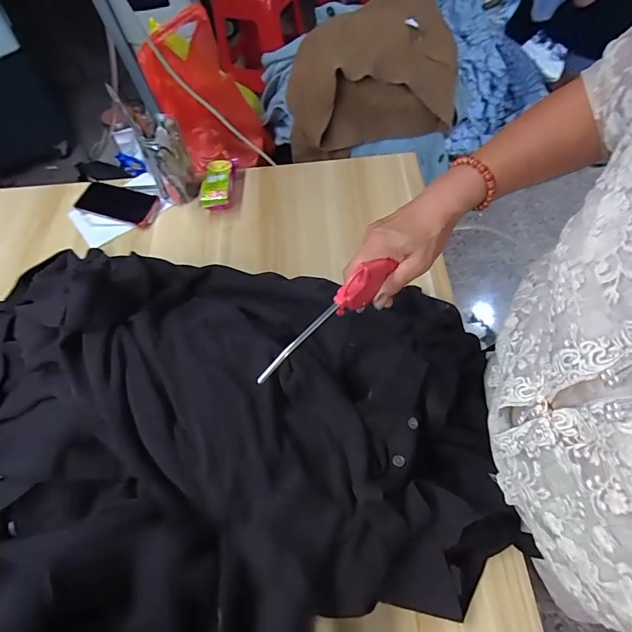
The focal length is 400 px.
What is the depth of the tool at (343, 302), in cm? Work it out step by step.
Opposite edges: (373, 260), (263, 383)
Real size across the line of sight: about 15.5 cm
Size in the image = sqrt((373 - 263)^2 + (383 - 260)^2) = 165 px
Depth = focal length * real size / size in the image = 400 * 15.5 / 165 = 37.6 cm
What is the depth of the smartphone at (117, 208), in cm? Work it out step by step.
Opposite edges: (82, 193), (156, 214)
Real size across the line of sight: about 15.7 cm
Size in the image = sqrt((156 - 82)^2 + (214 - 193)^2) = 77 px
Depth = focal length * real size / size in the image = 400 * 15.7 / 77 = 81.6 cm
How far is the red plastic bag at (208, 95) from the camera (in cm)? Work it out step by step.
Opposite edges: (176, 15), (254, 167)
Real size across the line of sight: about 37.8 cm
Size in the image = sqrt((254 - 176)^2 + (167 - 15)^2) = 171 px
Depth = focal length * real size / size in the image = 400 * 37.8 / 171 = 88.4 cm
